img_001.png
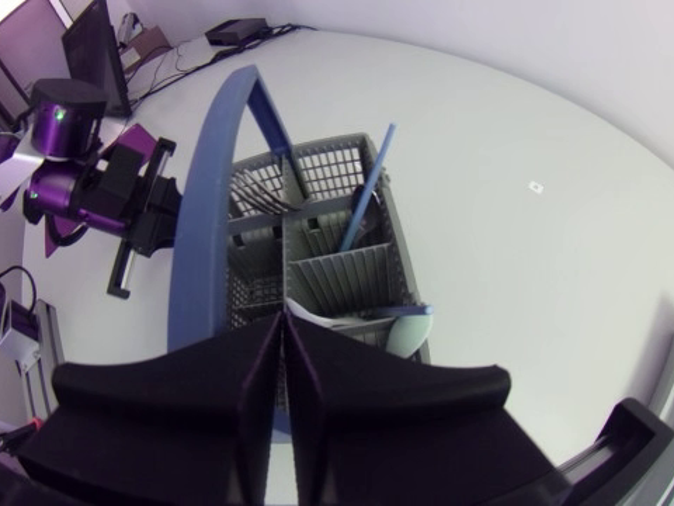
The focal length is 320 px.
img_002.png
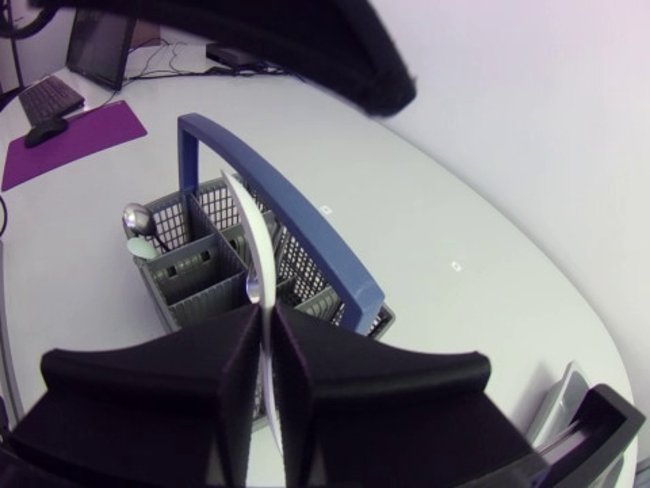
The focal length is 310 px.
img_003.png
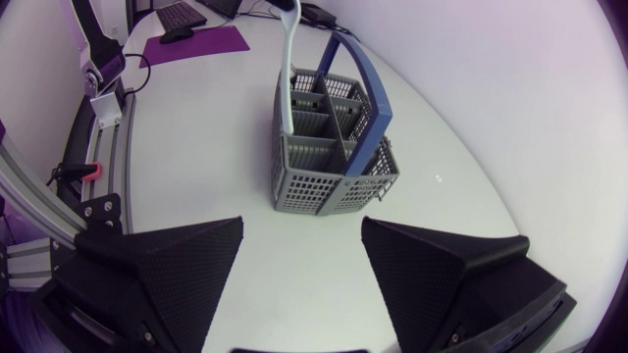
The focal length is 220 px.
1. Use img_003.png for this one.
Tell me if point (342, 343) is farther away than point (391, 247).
Yep
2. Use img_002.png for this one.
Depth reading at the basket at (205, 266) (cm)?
27.4
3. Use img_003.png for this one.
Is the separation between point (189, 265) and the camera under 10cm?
Yep
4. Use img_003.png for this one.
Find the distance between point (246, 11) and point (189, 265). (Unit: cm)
116.0
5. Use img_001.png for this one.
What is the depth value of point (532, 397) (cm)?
22.2
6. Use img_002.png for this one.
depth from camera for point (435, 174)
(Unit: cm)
65.6
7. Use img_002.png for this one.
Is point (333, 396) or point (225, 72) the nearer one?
point (333, 396)
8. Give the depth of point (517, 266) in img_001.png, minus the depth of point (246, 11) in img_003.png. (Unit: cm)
-58.6
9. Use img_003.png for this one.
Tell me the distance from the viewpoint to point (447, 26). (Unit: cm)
52.8
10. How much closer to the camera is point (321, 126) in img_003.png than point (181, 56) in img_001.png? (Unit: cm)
58.7
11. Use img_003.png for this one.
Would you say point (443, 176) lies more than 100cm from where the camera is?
Nope
